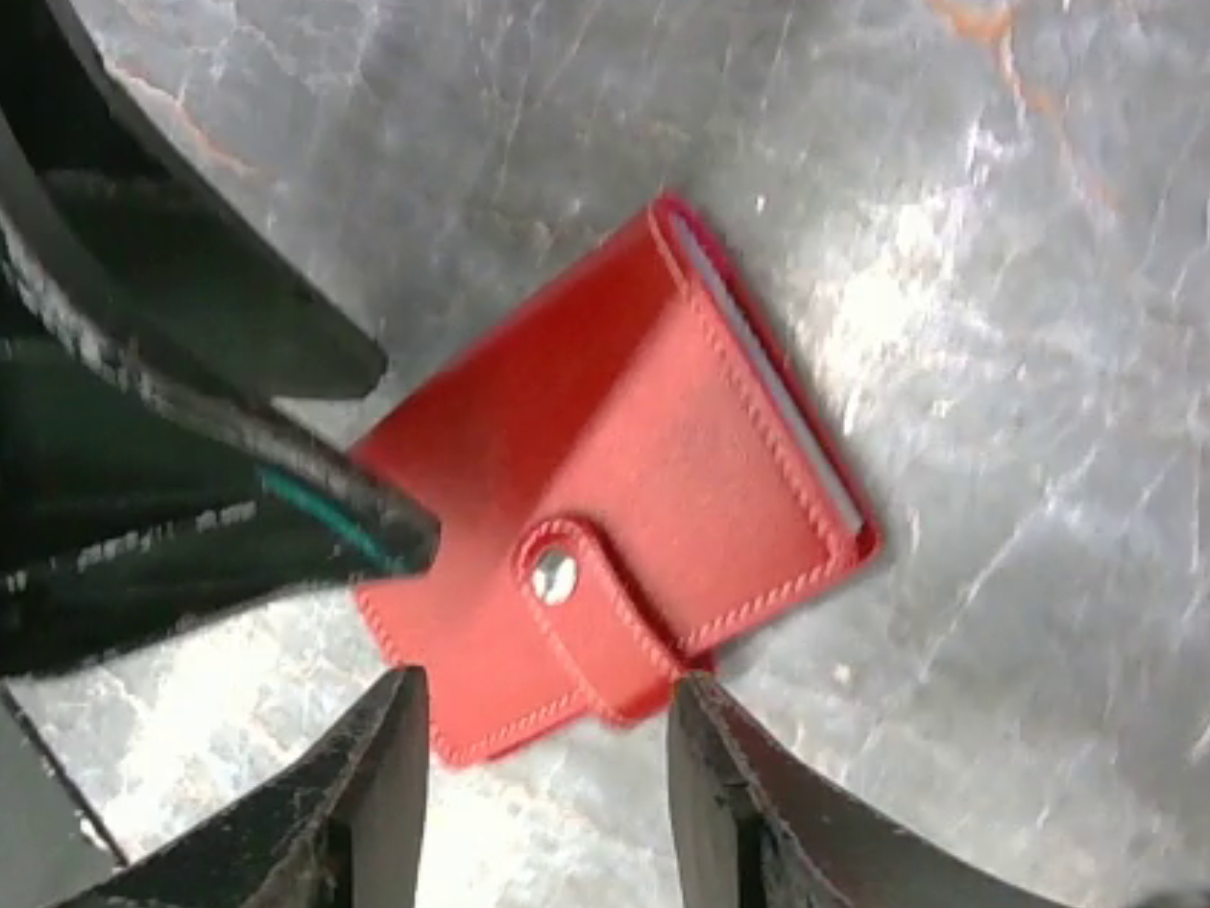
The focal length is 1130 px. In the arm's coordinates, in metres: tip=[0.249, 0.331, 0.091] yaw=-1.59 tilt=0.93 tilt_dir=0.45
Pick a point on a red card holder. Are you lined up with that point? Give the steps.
Red card holder: pixel (632, 477)
Spot straight below the gripper: (732, 629)
Gap right in the image ≈ -0.019 m
Gap up in the image ≈ 0.028 m
Image right, in the arm's axes = (cos(yaw), sin(yaw)) = (cos(-1.59), sin(-1.59)) = (-0.019, -1.000)
Image up, in the arm's axes = (-sin(yaw), cos(yaw)) = (1.000, -0.019)
Move = gap right * image right + gap up * image up = -0.019 * (-0.019, -1.000) + 0.028 * (1.000, -0.019) = (0.028, 0.018) m
Target = tip + move = (0.249, 0.331) + (0.028, 0.018) = (0.277, 0.349) m
Length of the move = sqrt(0.028^2 + 0.018^2) = 0.033 m
Lined up (within 0.02 m)? 0.033 >= 0.02, so no
